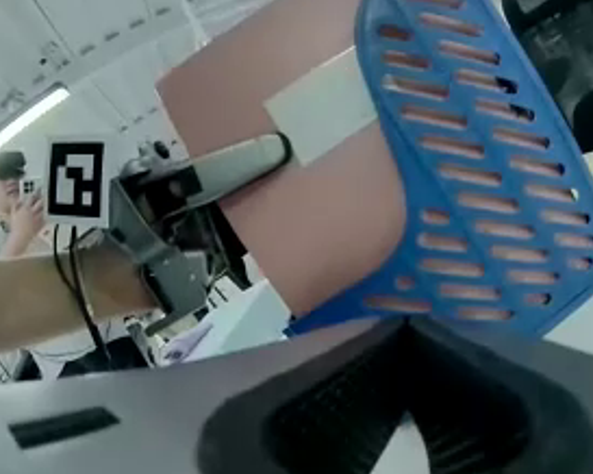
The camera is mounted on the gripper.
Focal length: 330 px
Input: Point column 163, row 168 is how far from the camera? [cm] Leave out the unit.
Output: 23.7
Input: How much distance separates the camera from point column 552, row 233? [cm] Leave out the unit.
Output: 19.0
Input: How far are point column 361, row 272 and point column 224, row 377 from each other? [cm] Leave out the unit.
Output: 16.0
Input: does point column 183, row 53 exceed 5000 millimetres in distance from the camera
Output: no
